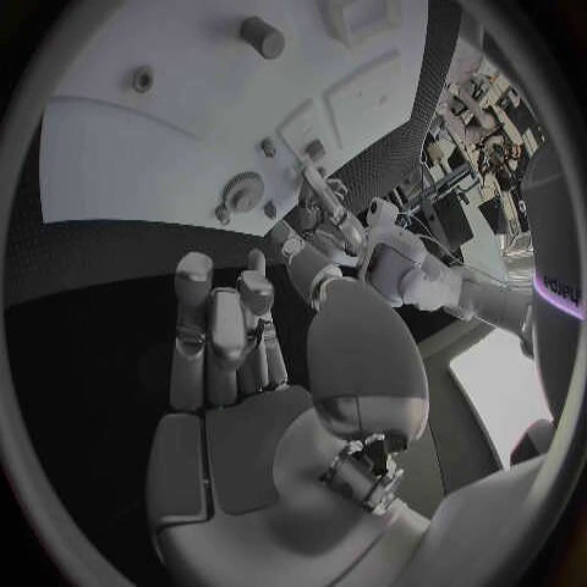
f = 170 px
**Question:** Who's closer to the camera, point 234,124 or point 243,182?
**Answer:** Point 234,124 is the nearer one.

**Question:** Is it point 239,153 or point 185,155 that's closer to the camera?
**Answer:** Point 185,155 is nearer the lens.

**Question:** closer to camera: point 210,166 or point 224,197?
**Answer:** Going with point 210,166.

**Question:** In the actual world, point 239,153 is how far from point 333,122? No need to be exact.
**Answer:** Looks like 13 cm.

